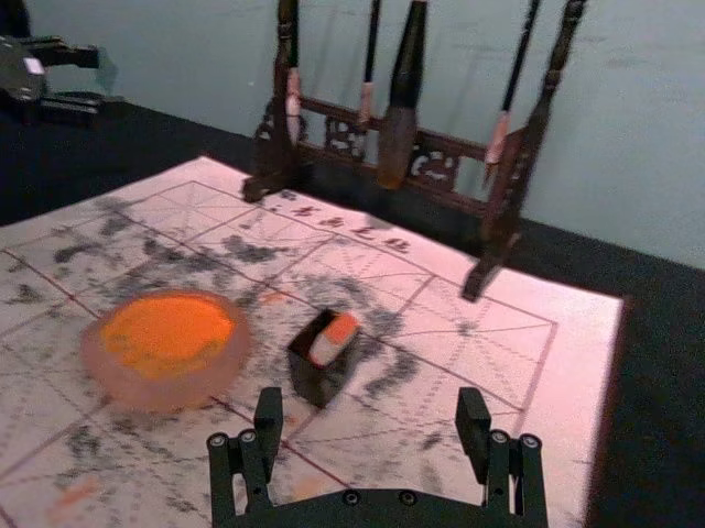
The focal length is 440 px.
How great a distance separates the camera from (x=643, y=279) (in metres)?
0.38

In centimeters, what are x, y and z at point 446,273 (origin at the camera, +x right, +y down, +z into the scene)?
(8.2, 0.8, 37.0)

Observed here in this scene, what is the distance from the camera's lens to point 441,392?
264mm

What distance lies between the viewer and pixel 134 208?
0.43 metres

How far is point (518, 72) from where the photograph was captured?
292mm

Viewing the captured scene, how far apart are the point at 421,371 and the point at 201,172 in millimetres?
369

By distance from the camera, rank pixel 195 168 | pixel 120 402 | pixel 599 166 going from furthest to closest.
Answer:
pixel 195 168 > pixel 599 166 > pixel 120 402

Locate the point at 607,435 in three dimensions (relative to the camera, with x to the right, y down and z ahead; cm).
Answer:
(14.8, 9.9, 24.7)

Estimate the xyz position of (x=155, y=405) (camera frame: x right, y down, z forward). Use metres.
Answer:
(-0.106, 0.077, 0.235)

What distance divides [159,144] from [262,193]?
0.22 m

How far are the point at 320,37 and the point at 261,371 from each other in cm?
41.2

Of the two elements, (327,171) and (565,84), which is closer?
(565,84)

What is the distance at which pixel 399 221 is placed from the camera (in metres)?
0.44

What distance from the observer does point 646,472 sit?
22.9 centimetres

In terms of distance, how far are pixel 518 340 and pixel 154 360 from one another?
9.47 inches

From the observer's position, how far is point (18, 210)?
0.41 m

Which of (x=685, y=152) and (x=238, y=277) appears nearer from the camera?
(x=238, y=277)

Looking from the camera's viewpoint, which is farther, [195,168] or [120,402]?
[195,168]

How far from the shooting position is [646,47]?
0.36 metres

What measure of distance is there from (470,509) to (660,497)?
7.28 inches

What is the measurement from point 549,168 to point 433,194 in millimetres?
150

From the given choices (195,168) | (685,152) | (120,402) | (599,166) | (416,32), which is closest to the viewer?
(120,402)

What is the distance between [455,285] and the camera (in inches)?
14.09
